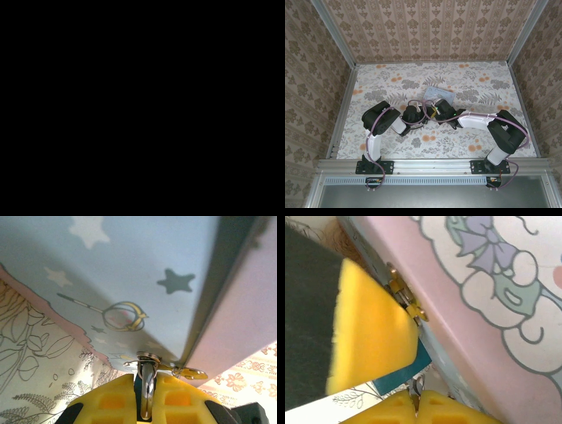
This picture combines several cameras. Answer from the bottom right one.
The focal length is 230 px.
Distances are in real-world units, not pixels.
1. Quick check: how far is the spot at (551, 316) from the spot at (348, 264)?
About 0.056 m
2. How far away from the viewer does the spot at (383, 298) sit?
About 0.068 m
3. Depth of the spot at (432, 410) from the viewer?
About 0.074 m
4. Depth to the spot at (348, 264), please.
About 0.060 m
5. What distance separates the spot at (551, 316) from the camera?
About 0.063 m
